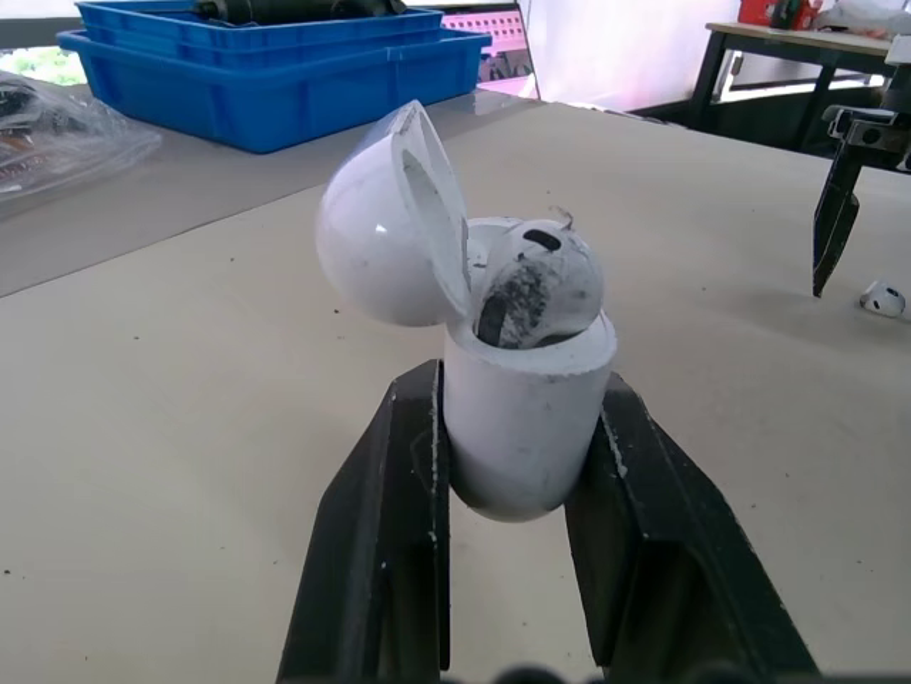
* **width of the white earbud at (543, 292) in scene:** 1.4 centimetres
